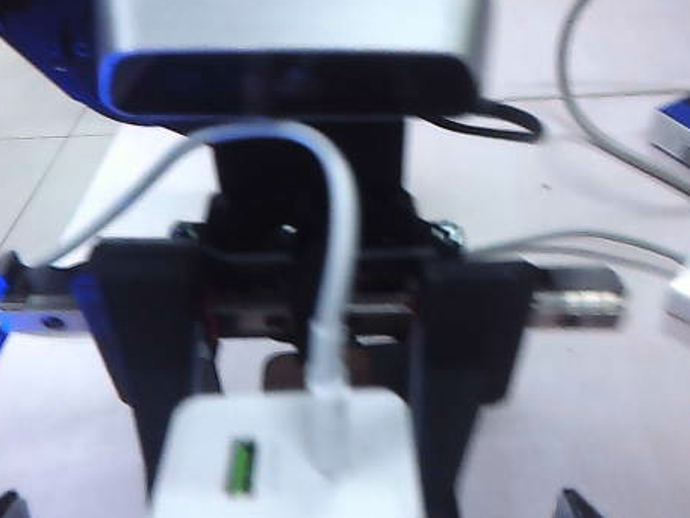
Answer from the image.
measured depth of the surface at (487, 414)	12 inches.
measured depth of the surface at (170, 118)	5 inches.
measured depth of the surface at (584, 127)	17 inches.
